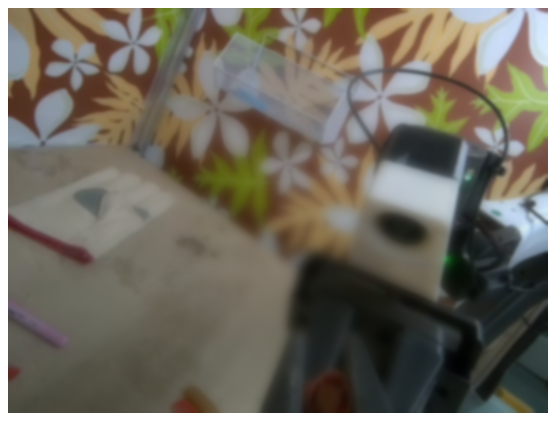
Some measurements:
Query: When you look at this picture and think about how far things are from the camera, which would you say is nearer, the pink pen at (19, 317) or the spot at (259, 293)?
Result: pink pen at (19, 317)
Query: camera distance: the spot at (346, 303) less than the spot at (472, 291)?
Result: Yes
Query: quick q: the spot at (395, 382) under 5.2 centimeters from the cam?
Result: No
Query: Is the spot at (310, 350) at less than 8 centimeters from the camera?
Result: No
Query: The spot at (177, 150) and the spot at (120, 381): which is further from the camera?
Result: spot at (177, 150)
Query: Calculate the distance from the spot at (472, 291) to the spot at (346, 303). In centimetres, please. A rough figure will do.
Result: 15
